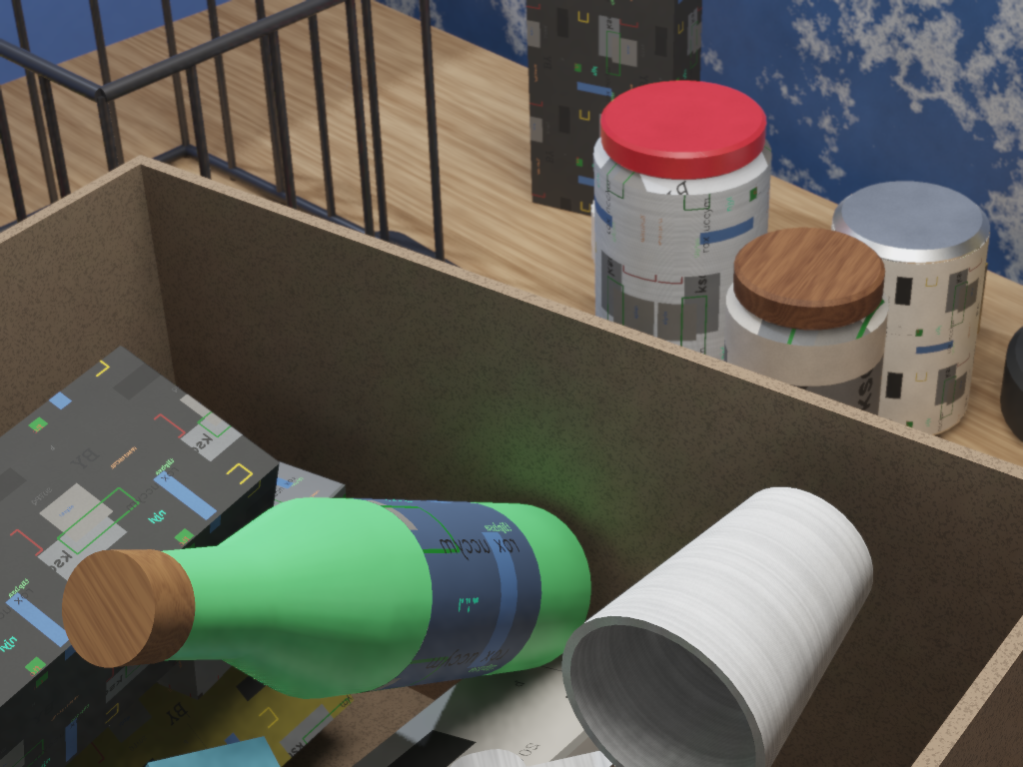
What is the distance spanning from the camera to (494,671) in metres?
0.66

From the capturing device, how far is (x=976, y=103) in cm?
107.8

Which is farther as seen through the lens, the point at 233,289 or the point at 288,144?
the point at 288,144

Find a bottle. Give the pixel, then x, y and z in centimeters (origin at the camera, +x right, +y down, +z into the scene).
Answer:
[343,596], at (-4.8, 6.1, 54.9)

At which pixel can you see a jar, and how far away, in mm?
(677, 207), 927 mm

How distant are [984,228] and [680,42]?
23.3 centimetres

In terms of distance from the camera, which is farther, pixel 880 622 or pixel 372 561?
pixel 880 622

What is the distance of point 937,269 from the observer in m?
0.89

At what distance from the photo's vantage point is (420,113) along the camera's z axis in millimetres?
1263

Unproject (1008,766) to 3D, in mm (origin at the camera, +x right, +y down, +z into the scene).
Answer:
(139, 107, 537)

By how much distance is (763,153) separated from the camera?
94.8 centimetres

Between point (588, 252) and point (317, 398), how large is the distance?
15.16 inches

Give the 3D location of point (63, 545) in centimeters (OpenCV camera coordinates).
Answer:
(-14.1, 5.1, 60.5)

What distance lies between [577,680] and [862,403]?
32.6cm

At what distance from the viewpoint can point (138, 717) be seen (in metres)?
0.72

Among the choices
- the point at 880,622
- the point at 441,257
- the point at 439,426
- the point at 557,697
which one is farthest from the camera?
the point at 441,257

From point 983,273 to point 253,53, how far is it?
0.62m

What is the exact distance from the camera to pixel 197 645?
509 mm

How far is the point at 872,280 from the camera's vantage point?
0.82 meters
